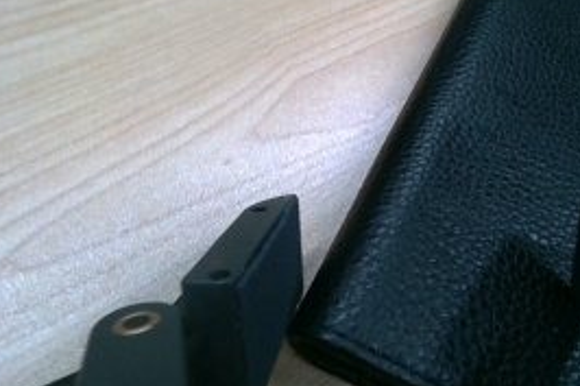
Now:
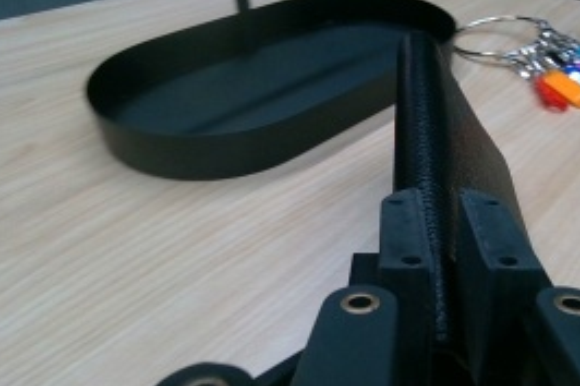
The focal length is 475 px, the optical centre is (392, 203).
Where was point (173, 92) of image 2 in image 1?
out of view
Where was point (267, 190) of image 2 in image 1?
out of view
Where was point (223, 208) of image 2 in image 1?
out of view
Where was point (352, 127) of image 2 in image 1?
out of view
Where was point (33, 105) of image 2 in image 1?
out of view
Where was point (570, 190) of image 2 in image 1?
out of view
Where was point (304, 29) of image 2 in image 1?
out of view
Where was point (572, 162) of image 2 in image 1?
out of view
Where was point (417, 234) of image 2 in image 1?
on the gripper
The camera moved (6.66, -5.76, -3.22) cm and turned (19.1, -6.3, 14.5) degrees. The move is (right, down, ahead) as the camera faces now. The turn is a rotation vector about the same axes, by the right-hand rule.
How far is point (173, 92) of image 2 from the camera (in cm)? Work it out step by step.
In image 1: out of view, so can't triangulate
Estimated depth ≈ 34.7 cm
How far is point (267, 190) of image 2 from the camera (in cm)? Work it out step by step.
In image 1: out of view, so can't triangulate
Estimated depth ≈ 26.9 cm
